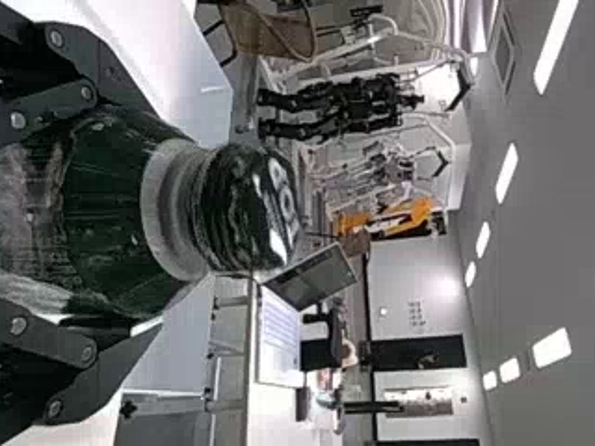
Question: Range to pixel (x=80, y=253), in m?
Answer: approx. 0.123 m

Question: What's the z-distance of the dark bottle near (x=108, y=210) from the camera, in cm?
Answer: approx. 12.0 cm

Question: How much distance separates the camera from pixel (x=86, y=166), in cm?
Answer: approx. 12.1 cm

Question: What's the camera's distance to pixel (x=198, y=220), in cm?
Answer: approx. 11.8 cm

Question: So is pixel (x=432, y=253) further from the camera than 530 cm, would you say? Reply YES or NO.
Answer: YES

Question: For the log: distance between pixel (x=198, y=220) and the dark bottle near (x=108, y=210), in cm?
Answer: approx. 2.6 cm

